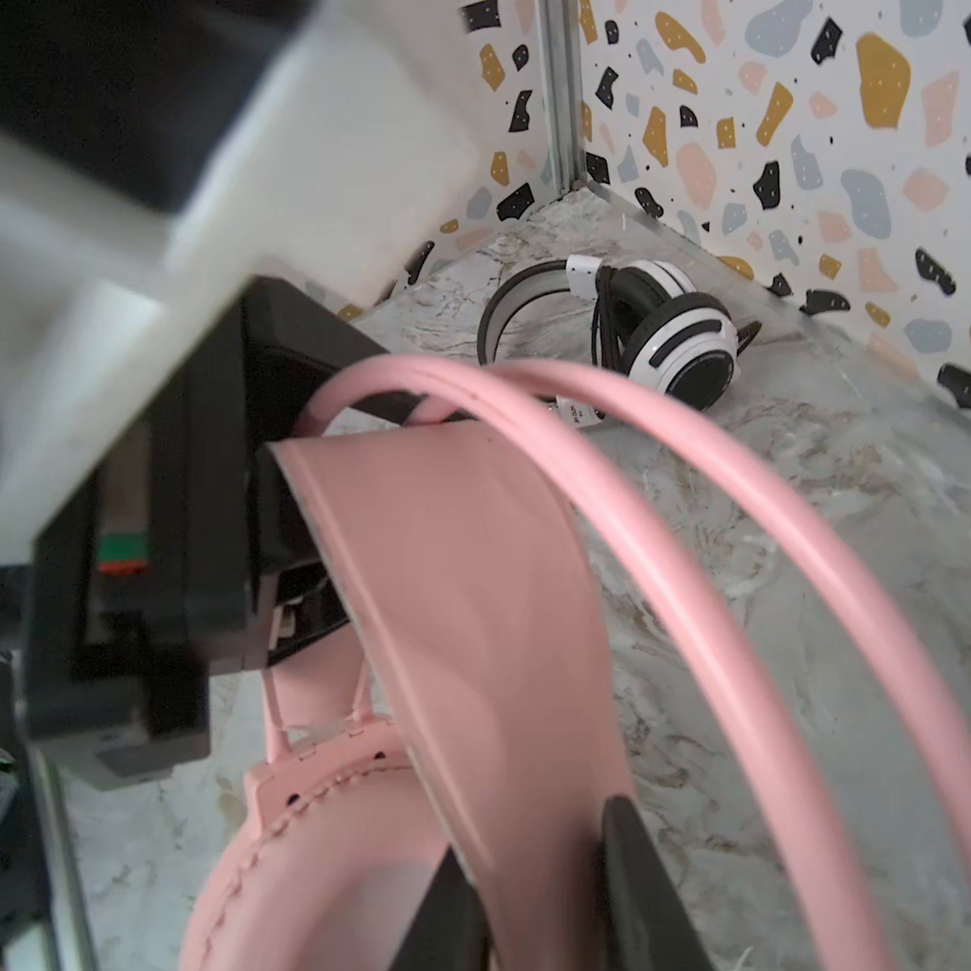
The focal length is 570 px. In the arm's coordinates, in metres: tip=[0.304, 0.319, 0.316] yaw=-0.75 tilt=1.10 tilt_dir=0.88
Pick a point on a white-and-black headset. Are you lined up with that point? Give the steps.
White-and-black headset: pixel (660, 330)
Spot straight below the gripper: (542, 830)
Gap right in the picture ≈ 0.072 m
Gap up in the picture ≈ 0.343 m
Picture right, in the arm's axes = (cos(yaw), sin(yaw)) = (cos(-0.75), sin(-0.75)) = (0.732, -0.682)
Picture up, in the arm's axes = (-sin(yaw), cos(yaw)) = (0.682, 0.732)
Move = gap right · picture right + gap up · picture up = 0.072 · (0.732, -0.682) + 0.343 · (0.682, 0.732) = (0.287, 0.202) m
Target = tip + move = (0.304, 0.319) + (0.287, 0.202) = (0.591, 0.521) m
Length of the move = √(0.287² + 0.202²) = 0.351 m
Lined up (within 0.02 m)? 0.351 ≥ 0.02, so no
